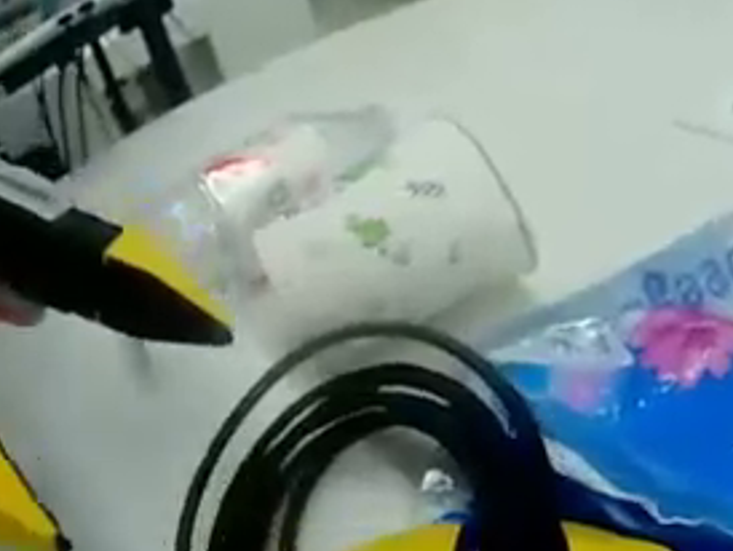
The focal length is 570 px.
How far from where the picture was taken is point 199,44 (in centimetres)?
176.7

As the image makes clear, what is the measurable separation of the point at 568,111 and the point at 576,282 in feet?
0.51

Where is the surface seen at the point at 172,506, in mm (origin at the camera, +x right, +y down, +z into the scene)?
(-71, 79, 179)

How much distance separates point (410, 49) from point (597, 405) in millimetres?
431

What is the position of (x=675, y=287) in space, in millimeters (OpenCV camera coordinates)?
(92, 4, 152)

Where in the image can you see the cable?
(386, 504)

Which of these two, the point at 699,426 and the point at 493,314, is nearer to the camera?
the point at 699,426

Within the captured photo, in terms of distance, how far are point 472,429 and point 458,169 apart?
8.2cm

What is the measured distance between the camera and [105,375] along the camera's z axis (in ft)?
0.82

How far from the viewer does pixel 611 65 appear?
35.3 cm

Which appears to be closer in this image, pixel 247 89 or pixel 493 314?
pixel 493 314

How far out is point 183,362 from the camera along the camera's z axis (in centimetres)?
23.9

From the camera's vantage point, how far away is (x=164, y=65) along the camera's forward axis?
26.95 inches

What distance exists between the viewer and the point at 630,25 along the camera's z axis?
41.7 centimetres

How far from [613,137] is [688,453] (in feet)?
0.69

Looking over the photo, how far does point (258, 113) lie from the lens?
18.47 inches

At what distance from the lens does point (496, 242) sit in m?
0.18

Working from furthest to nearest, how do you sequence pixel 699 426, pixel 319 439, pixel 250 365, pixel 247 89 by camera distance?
pixel 247 89 > pixel 250 365 > pixel 319 439 > pixel 699 426
